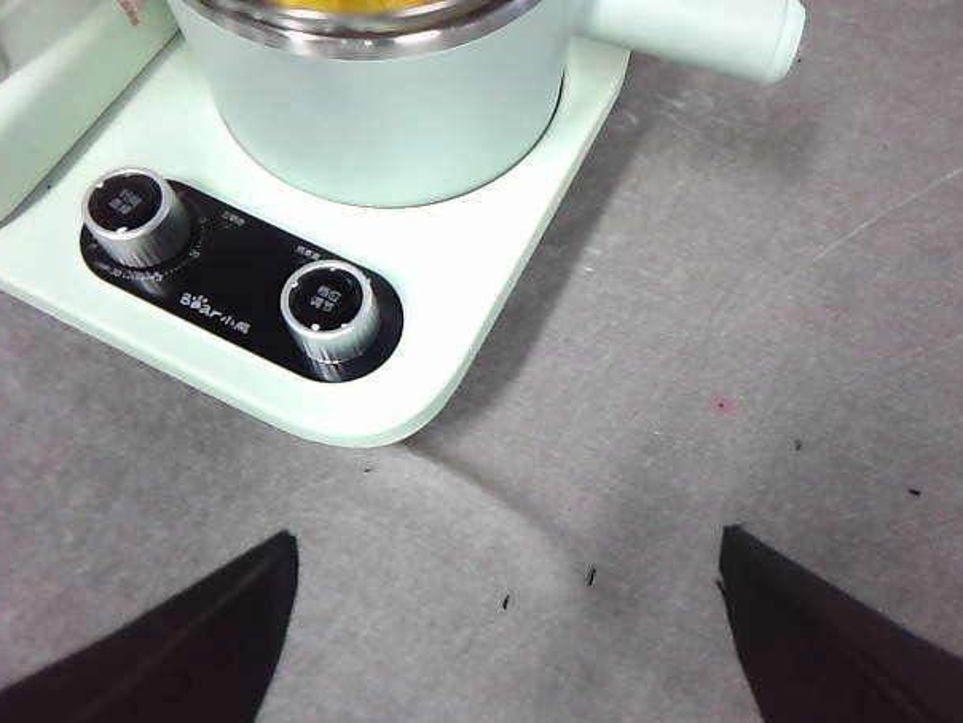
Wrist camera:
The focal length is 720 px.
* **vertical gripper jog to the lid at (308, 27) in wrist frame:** 9 cm up
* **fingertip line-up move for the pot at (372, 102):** 5 cm left, then 7 cm up
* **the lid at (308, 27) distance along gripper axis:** 14 cm
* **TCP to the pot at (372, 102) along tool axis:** 16 cm
